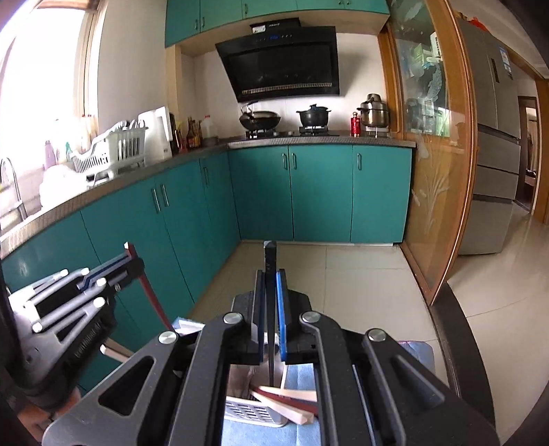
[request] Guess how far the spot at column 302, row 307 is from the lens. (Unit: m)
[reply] 0.09
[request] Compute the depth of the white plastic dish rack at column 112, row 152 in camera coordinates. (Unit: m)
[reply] 0.61
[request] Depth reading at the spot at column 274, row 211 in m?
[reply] 1.56
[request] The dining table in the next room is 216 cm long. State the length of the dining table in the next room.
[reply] 216 cm
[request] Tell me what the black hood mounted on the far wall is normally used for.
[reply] It draws away smoke, steam and smells from cooking.
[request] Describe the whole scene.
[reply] This is a kitchen with teal cabinets, dark countertops and pale floor tiles. Cookware sits on the far counter, and a tall fridge stands to the right behind a wood-framed glass partition. In the foreground, black gripper parts reach over a white basket holding some long, thin items.
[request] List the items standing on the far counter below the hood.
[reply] A pan, a black pot, a red can and a metallic pot
